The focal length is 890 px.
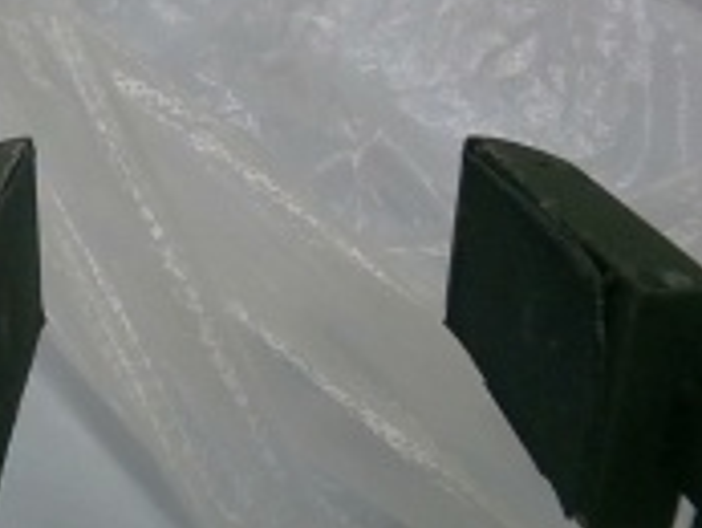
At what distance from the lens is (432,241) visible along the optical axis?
167mm

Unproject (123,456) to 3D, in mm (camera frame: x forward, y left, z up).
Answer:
(161, 42, -35)

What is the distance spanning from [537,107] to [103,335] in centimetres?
9.4

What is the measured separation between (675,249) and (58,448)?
0.399ft

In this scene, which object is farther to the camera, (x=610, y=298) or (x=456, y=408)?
(x=456, y=408)

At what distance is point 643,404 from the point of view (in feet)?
0.262

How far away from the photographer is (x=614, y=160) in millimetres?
168

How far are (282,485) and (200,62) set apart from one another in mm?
91

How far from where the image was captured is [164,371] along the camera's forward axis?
16.6cm

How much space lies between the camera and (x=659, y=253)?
0.267 ft

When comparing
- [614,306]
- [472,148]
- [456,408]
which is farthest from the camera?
[456,408]

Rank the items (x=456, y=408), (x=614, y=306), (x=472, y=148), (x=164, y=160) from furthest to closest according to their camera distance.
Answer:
1. (x=164, y=160)
2. (x=456, y=408)
3. (x=472, y=148)
4. (x=614, y=306)

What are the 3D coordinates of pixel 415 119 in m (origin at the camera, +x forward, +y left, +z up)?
(0.176, -0.012, 0.028)

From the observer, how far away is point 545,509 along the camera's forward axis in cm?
14.9

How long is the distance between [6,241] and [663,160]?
0.122 m

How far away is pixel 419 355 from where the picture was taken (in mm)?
160

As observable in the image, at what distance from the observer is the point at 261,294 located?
169 millimetres

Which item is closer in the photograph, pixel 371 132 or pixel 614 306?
pixel 614 306

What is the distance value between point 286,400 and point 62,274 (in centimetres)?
5.4

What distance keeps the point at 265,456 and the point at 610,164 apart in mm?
81

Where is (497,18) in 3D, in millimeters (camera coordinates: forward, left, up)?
(181, -29, 50)

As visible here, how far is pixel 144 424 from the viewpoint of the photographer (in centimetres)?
16.3

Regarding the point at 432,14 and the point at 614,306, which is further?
the point at 432,14
